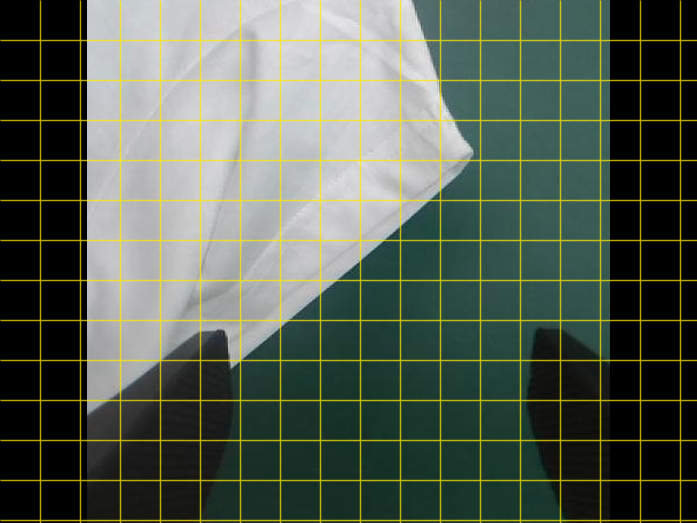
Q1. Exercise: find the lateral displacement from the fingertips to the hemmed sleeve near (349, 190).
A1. Left 1.0 centimetres.

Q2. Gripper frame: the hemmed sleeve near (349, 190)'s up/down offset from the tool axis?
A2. Up 0.8 centimetres.

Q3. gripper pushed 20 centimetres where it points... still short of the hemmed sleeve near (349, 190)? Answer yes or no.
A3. No.

